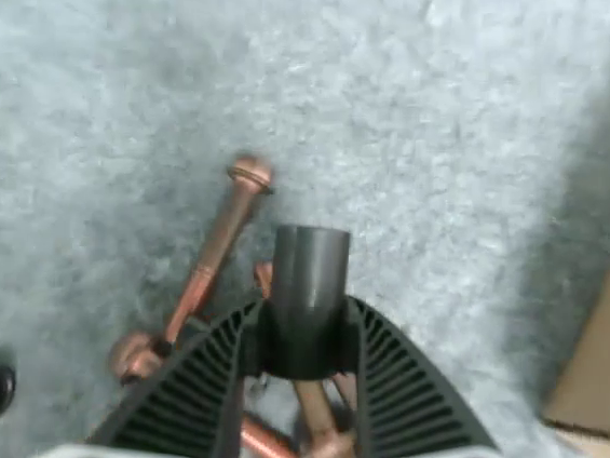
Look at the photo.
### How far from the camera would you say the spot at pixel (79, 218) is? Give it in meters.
approx. 0.192 m

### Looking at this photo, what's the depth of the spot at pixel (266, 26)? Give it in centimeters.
approx. 21.0 cm

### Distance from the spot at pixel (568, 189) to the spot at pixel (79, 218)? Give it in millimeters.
approx. 188 mm

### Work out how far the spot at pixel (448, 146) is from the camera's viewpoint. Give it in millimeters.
approx. 190 mm

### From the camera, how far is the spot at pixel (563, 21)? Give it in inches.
approx. 8.0 in

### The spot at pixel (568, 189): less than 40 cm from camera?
yes

